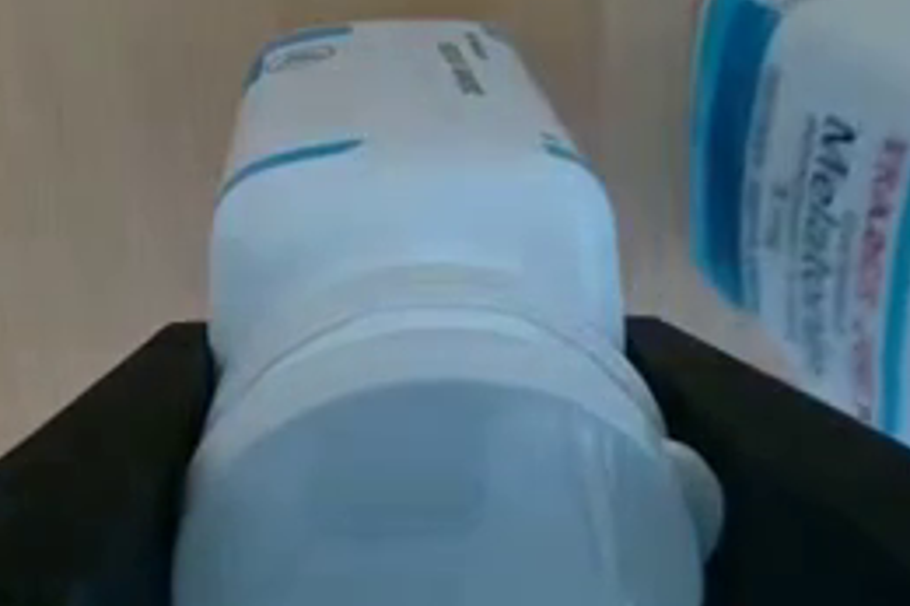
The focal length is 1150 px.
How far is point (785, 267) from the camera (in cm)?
13.7
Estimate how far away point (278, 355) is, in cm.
8.4
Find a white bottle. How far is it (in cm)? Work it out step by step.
Position in the image: (449, 523)
Opposite edges: (220, 388), (665, 439)
Span in pixels = √((665 − 220)² + (439 − 388)²) = 448 px
Physical span ≈ 3.2 cm
Depth = focal length × physical span ÷ span in pixels = 1150 × 3.2 ÷ 448 = 8.2 cm
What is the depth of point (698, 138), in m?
0.159
